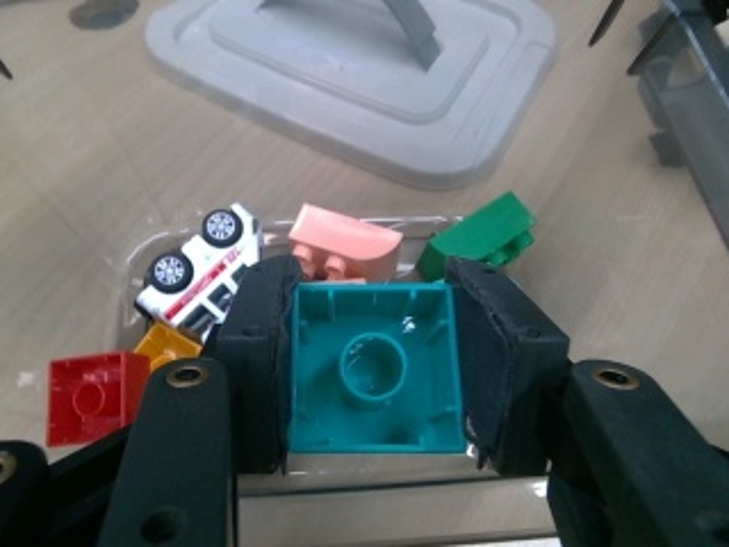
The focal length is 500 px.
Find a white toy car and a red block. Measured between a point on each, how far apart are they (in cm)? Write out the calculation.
White toy car: pixel (194, 274), depth ≈ 20.3 cm
Red block: pixel (99, 381), depth ≈ 18.3 cm
Offset in the image plane ≈ 5.0 cm
Depth offset = 20.3 - 18.3 = 2.0 cm
Total distance = √(offset in the image plane² + depth offset²) = √(5.0² + 2.0²) = 5.4 cm
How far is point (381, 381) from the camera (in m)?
0.096
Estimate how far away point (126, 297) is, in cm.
24.8
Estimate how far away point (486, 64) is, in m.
0.305
